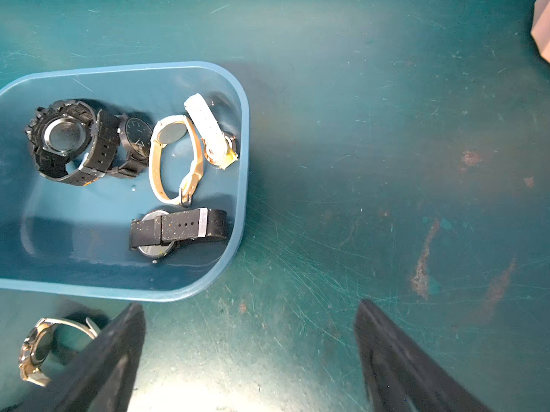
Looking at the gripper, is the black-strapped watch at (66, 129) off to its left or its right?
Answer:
Left
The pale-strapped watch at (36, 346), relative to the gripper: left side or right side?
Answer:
Left
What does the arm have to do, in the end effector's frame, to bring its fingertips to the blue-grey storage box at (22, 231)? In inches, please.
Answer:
Left: 8.5 in / down: 2.4 in / forward: 5.2 in
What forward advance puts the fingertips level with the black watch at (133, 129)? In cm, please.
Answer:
16.6 cm
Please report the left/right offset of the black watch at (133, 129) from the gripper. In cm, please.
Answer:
Left: 10.4 cm
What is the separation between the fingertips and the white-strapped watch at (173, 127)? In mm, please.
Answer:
187 mm
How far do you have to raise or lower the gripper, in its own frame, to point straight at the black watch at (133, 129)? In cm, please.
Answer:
Up: 2.4 cm
